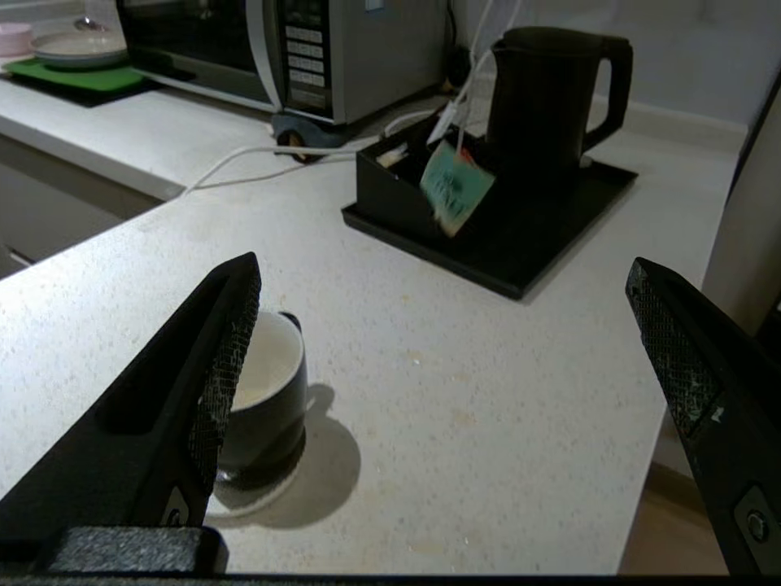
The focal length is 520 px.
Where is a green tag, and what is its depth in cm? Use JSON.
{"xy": [456, 181], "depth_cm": 52.7}
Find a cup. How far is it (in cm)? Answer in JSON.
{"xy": [261, 450], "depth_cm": 31.0}
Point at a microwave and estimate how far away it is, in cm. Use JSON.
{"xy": [323, 59], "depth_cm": 69.8}
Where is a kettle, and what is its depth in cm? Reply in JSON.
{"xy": [547, 58], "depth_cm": 58.3}
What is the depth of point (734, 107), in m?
0.835
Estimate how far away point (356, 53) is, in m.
0.728
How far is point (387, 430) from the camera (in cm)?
38.9
